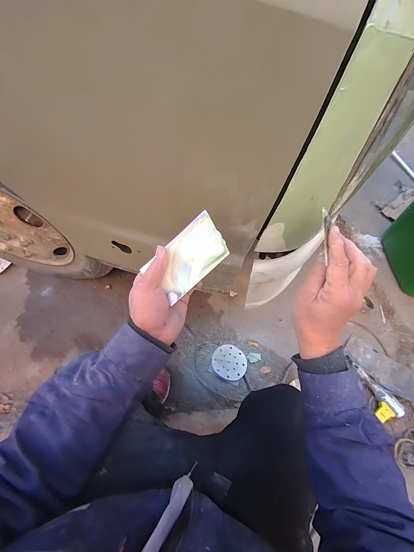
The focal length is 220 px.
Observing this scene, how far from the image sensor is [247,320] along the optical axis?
996mm

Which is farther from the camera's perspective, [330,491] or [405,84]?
[330,491]

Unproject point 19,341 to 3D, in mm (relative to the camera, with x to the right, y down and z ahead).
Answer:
(-787, 274, 917)

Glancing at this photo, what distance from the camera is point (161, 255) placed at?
12.24 inches

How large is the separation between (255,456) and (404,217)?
124.3 cm

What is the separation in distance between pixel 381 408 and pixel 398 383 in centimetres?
14.1

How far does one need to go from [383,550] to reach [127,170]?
1.008 m

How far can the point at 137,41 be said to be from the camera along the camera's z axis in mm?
630

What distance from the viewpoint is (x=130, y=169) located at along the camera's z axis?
2.646 ft

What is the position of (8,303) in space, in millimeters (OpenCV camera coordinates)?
(-917, 128, 1007)

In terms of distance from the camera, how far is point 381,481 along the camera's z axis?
26.0cm

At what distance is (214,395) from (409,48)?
37.85 inches

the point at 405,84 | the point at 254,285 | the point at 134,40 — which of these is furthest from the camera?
the point at 134,40

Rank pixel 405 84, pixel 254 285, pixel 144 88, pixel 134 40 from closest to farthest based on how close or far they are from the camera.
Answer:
1. pixel 405 84
2. pixel 254 285
3. pixel 134 40
4. pixel 144 88

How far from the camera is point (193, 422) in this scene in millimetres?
775

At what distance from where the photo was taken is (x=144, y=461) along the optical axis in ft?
1.210

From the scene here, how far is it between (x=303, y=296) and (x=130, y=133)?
810mm

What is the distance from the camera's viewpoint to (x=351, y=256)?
304 mm

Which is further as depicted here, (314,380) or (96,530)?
(314,380)

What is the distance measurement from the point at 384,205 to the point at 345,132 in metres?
1.502

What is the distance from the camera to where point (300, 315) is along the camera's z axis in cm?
32.1

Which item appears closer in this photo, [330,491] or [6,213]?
[330,491]

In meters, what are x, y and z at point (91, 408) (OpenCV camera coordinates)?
(-0.144, 0.166, 0.274)
